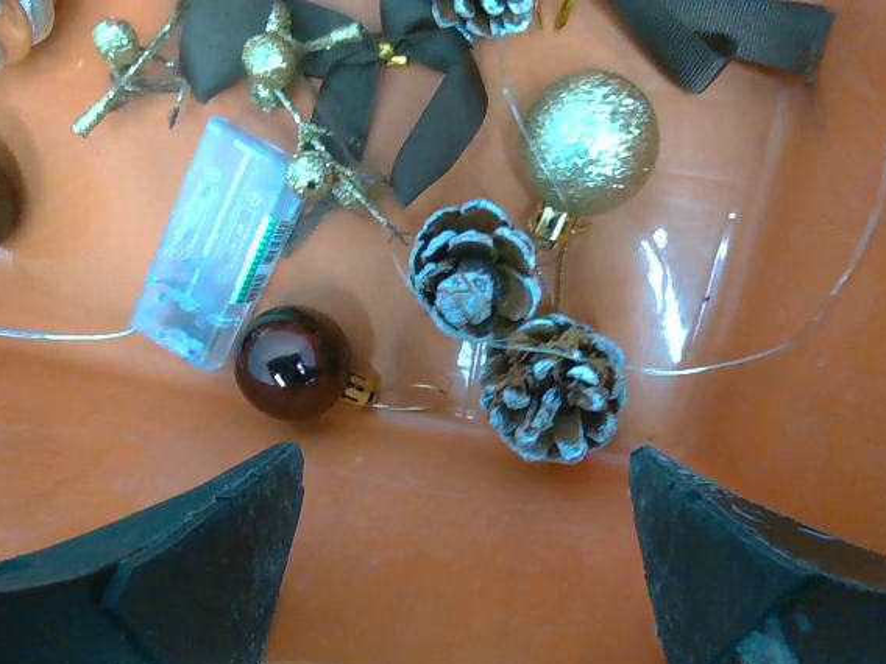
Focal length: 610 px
Exchanging the frosted pine cone @ (552, 404) with the gold ball @ (269, 53), does the gold ball @ (269, 53) travel toward the image's right or left side?
right
If the frosted pine cone @ (552, 404) shifted slightly right in the frame, would the horizontal distance between the frosted pine cone @ (552, 404) and the gold ball @ (269, 53) shrink?
no
Which thirds line could the dark ball @ (292, 362) reach without crossing the centre of the frame: left or right?
left
In a NumPy image array indexed as img[row, col] with row 0 at the top, is the row index of the gold ball @ (269, 53) smaller than that of the frosted pine cone @ (552, 404)?
yes
Would the dark ball @ (292, 362) be left of centre in a horizontally flipped copy of this image?
no
